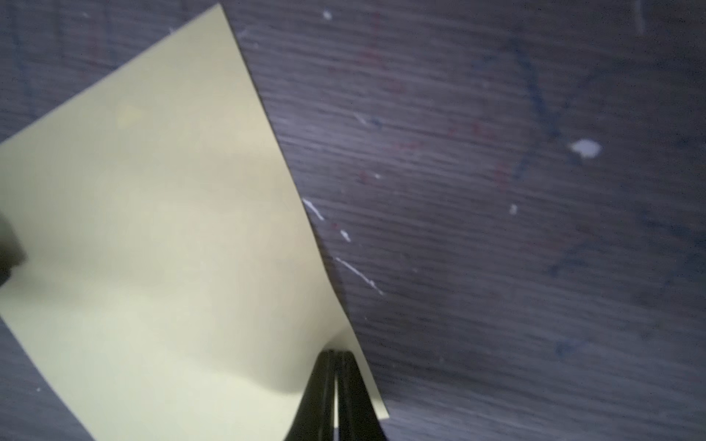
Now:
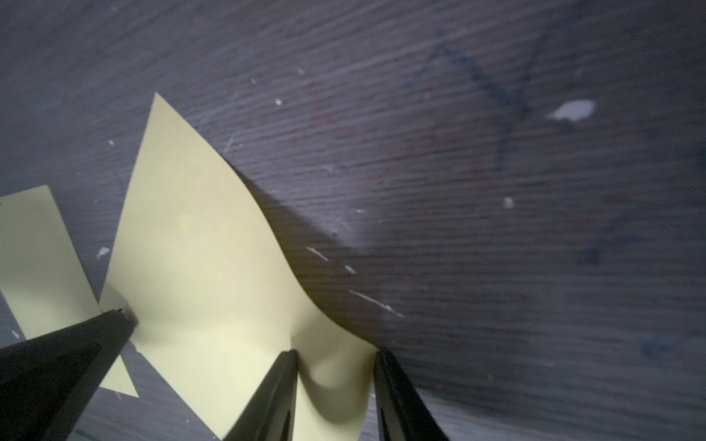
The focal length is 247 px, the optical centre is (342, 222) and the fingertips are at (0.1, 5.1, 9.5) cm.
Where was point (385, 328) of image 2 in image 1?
[361, 303]
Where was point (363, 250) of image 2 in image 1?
[366, 218]
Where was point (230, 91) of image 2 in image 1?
out of view
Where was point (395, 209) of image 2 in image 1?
[414, 185]
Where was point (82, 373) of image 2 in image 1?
out of view
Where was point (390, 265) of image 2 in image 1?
[390, 240]
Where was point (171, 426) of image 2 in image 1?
[6, 397]
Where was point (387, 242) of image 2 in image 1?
[395, 216]
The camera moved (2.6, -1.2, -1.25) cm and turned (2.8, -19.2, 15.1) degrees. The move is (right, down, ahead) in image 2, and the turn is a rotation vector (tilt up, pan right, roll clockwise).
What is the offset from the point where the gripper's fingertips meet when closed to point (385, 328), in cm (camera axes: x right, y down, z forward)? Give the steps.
In image 1: (361, 303)
Lens distortion: small
Without the rotation = (361, 303) rotated by (-2.8, 19.2, -15.1) degrees = (476, 305)
Parallax in x = 476 − 385 = 91 px
Pixels from centre = 476 − 342 = 134 px
Depth = (focal length × move right − pixels from centre × move ahead) ÷ parallax = (247 × 2.6 − 134 × (-1.25)) ÷ 91 = (642.2 − (-167.5)) ÷ 91 = 809.7 ÷ 91 = 8.9 cm
Right of the camera ≈ 1.6 cm
Down from the camera ≈ 3.6 cm
Offset = (right, down, depth) − fingertips = (1.6, 3.6, 8.9) − (0.1, 5.1, 9.5) = (1.5, -1.5, -0.6) cm
Between the fingers? maybe
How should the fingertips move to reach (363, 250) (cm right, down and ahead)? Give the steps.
In image 1: (366, 218)
Lens distortion: small
Without the rotation = (366, 218) rotated by (-2.8, 19.2, -15.1) degrees = (454, 212)
Parallax in x = 454 − 363 = 91 px
Pixels from centre = 454 − 342 = 112 px
Depth = (focal length × move right − pixels from centre × move ahead) ÷ parallax = (247 × 2.6 − 112 × (-1.25)) ÷ 91 = (642.2 − (-140)) ÷ 91 = 782.2 ÷ 91 = 8.6 cm
Right of the camera = (x − centre x) × depth ÷ focal length = (363 − 342) × 8.6 ÷ 247 = 0.7 cm
Down from the camera = (y − centre y) × depth ÷ focal length = (250 − 222) × 8.6 ÷ 247 = 1.0 cm
Offset = (right, down, depth) − fingertips = (0.7, 1.0, 8.6) − (0.1, 5.1, 9.5) = (0.6, -4.1, -0.9) cm
Between the fingers? no
